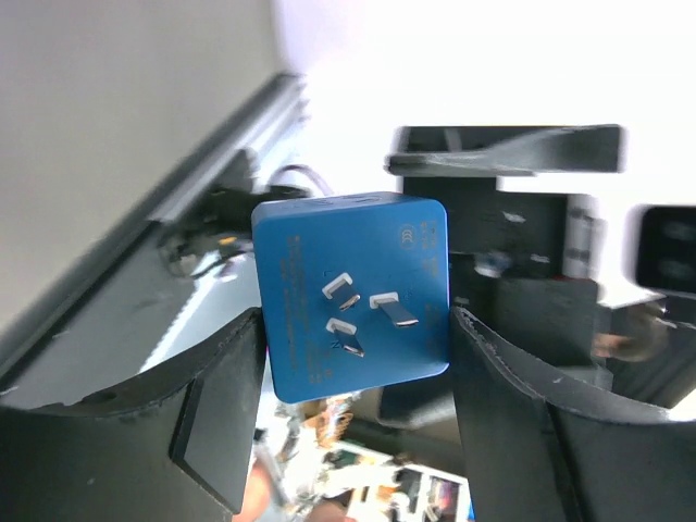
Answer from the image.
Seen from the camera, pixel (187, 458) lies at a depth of 3.1 inches.
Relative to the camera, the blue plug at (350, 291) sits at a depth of 5.1 inches.
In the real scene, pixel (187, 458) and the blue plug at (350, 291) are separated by 2.6 inches, point to point.
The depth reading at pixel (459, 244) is 8.3 inches.
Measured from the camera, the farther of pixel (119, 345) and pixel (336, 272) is pixel (119, 345).
